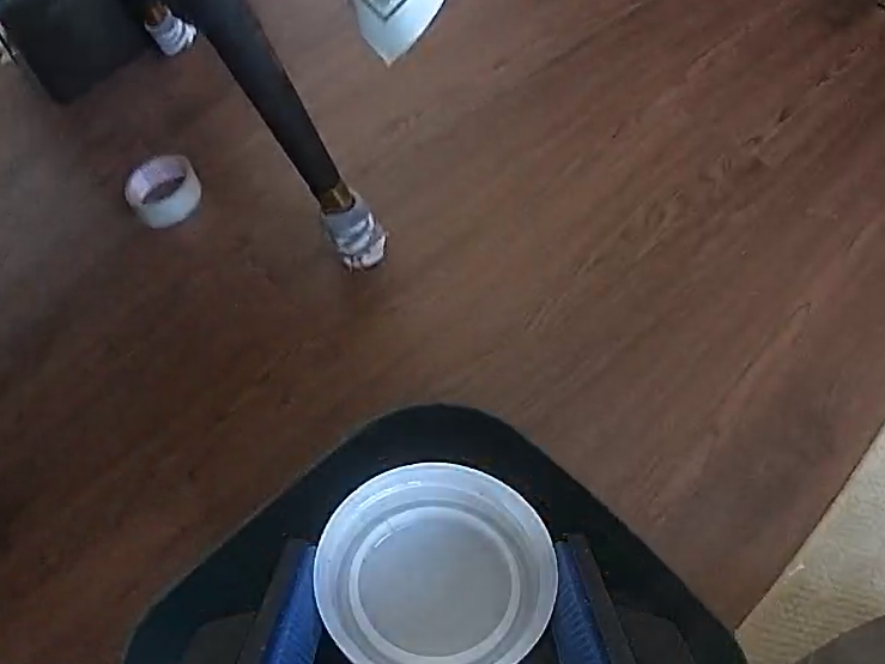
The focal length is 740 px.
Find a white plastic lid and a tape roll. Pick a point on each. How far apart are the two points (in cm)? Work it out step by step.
White plastic lid: at (432, 559), depth ≈ 11.7 cm
Tape roll: at (167, 191), depth ≈ 78.7 cm
Offset in the image plane ≈ 38.1 cm
Depth offset = 78.7 - 11.7 = 67.0 cm
Straight-line distance = √(offset in the image plane² + depth offset²) = √(38.1² + 67.0²) = 77.1 cm
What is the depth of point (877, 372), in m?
0.610
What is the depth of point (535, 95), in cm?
83.4
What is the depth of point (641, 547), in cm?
28.6
